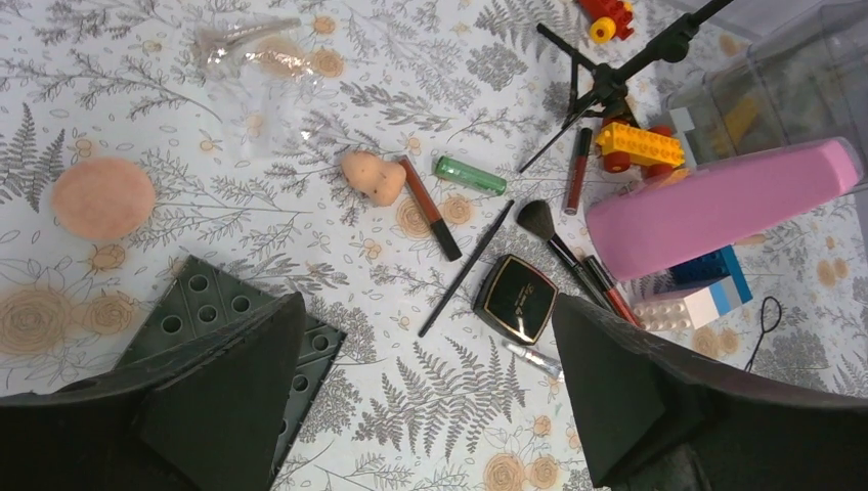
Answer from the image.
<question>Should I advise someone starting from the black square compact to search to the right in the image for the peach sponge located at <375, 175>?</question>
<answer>no</answer>
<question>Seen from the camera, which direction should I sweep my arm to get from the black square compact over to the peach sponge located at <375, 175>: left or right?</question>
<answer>left</answer>
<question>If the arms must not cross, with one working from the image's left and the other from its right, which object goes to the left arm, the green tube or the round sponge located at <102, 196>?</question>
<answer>the round sponge</answer>
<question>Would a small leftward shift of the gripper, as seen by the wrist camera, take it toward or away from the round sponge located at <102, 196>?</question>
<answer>toward</answer>
